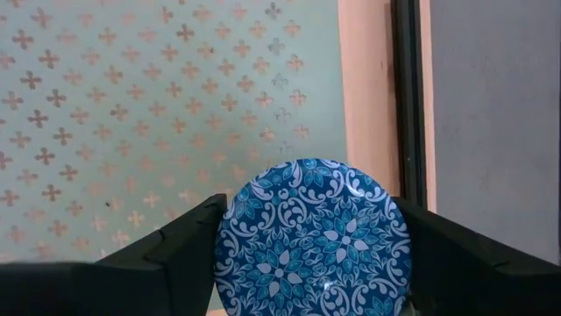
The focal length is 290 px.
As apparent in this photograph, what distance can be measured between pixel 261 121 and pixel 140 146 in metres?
0.116

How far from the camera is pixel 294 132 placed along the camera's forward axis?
286 mm

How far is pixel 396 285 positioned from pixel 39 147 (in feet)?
0.996

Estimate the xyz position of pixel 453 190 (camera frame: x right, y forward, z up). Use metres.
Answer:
(0.713, 1.171, -0.126)

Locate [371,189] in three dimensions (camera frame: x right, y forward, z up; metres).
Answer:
(0.028, 0.087, -0.009)

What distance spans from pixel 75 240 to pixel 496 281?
0.317 meters

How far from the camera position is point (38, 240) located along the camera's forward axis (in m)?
0.258

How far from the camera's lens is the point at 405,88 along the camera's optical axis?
0.928 feet

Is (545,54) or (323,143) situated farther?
(545,54)

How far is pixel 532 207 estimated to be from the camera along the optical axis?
1.238m

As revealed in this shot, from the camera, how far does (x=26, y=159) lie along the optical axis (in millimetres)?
250

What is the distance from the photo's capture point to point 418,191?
0.949 ft

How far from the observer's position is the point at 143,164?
0.267 meters

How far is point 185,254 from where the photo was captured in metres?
0.068

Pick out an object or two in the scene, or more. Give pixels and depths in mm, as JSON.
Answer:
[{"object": "blue-patterned round tin", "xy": [312, 237], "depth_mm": 85}]

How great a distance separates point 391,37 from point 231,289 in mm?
292

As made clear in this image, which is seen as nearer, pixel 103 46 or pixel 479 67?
pixel 103 46
